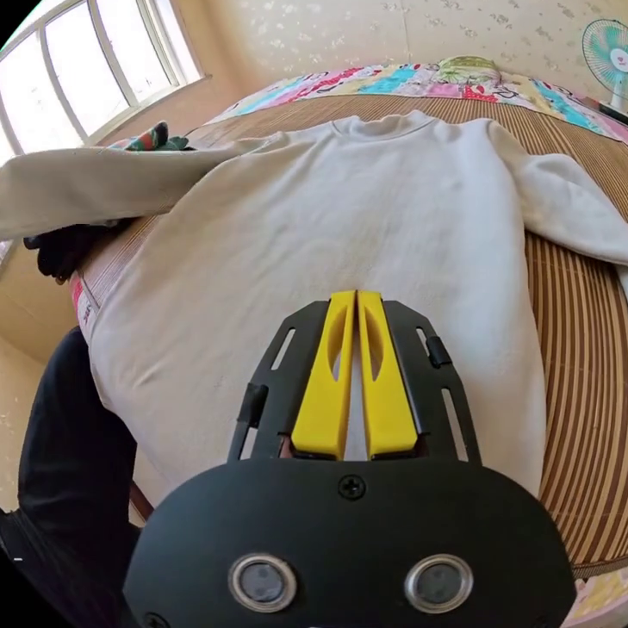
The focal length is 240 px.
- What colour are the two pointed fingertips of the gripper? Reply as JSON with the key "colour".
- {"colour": "yellow"}
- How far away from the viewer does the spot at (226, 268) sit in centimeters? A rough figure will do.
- 29 cm
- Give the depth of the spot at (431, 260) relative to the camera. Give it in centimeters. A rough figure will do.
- 20 cm
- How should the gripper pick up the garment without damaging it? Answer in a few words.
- Pinch an edge gently, don't tug
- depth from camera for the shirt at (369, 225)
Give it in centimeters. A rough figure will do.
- 25 cm
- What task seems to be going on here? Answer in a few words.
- Folding a sweatshirt
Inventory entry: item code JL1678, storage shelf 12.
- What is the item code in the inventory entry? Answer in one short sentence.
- The item code is JL1678.
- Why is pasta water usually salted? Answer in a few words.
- To season the pasta
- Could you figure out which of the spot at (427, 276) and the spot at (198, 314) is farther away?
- the spot at (198, 314)
